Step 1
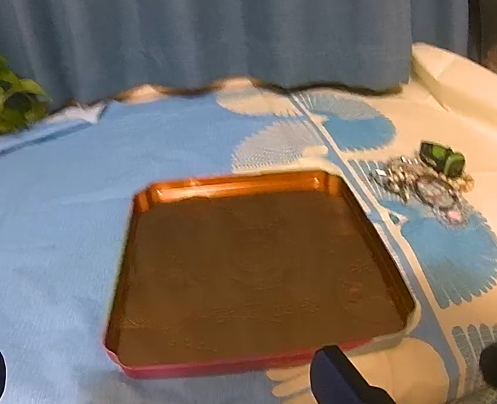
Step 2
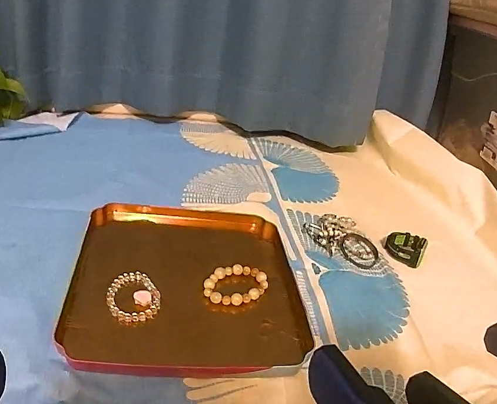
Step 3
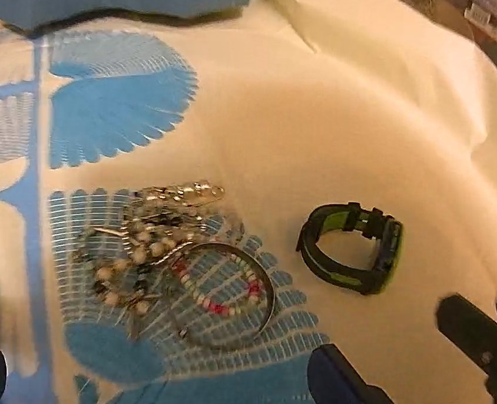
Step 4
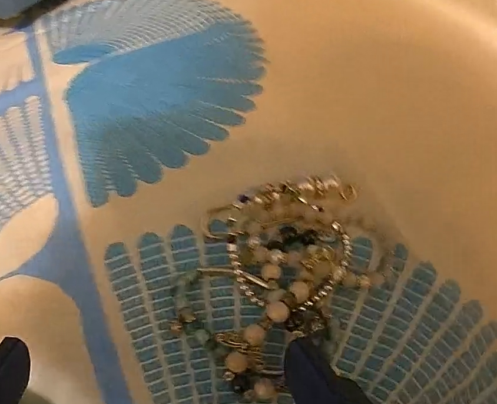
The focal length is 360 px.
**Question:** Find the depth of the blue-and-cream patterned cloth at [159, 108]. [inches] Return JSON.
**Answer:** {"result_in": 8.1}

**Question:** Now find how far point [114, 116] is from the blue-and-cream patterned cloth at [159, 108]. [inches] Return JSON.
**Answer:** {"result_in": 1.1}

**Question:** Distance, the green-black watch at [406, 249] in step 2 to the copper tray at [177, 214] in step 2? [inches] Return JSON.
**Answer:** {"result_in": 14.2}

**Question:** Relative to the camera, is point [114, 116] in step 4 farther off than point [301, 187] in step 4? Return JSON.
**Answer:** {"result": true}

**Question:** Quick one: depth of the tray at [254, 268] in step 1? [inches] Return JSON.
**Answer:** {"result_in": 13.3}

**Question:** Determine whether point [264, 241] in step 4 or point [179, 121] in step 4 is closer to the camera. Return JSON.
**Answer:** {"result": "point [264, 241] in step 4"}

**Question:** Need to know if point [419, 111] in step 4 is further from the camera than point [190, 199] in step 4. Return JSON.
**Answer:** {"result": true}

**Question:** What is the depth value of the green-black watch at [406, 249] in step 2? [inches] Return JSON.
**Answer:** {"result_in": 21.1}

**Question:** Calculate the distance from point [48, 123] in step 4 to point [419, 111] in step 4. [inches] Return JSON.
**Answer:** {"result_in": 9.2}

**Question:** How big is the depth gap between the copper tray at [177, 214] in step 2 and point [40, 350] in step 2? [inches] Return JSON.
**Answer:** {"result_in": 9.0}

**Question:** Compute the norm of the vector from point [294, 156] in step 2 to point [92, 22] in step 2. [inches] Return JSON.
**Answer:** {"result_in": 20.7}

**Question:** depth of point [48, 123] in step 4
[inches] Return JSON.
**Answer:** {"result_in": 8.0}

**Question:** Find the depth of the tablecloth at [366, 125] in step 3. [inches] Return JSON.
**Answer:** {"result_in": 14.5}

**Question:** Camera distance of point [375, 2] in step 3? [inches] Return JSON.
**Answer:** {"result_in": 15.3}

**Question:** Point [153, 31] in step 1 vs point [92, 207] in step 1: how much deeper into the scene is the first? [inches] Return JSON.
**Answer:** {"result_in": 10.5}

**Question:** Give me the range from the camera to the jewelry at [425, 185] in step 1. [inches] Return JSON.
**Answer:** {"result_in": 17.9}

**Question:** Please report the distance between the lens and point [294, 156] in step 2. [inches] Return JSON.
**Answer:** {"result_in": 30.9}

